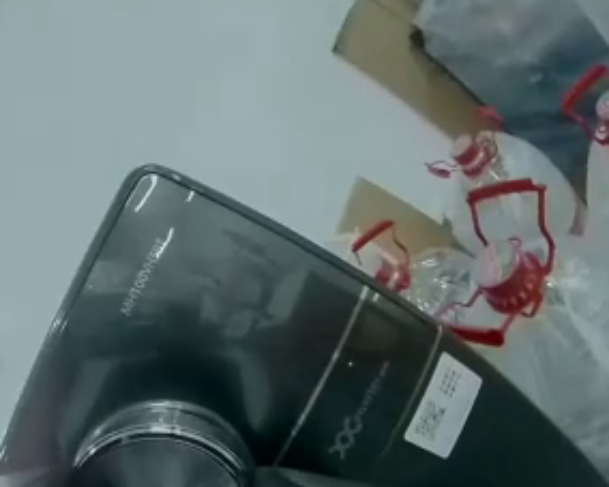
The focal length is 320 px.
Q: At what distance from the camera does the glossy black control panel located at x=324, y=333 appear?
A: 120 mm
Q: So how far away from us is pixel x=20, y=483 in this picture?
A: 42 mm
Q: How far into the scene is pixel x=271, y=355, counting from the camera?
A: 111 mm
Q: what is distance between pixel x=318, y=408 and the glossy black control panel located at x=324, y=333
A: 27 mm
Q: Depth comparison between pixel x=296, y=370 and pixel x=307, y=228: which is farther?
A: pixel x=307, y=228
Q: How far is pixel x=140, y=7 from where the picture was taken?
A: 879 mm
Q: For the log: distance between pixel x=239, y=473 and pixel x=20, y=483?
A: 62 mm
Q: Estimate the distance between the camera and pixel x=318, y=408.
A: 114 mm
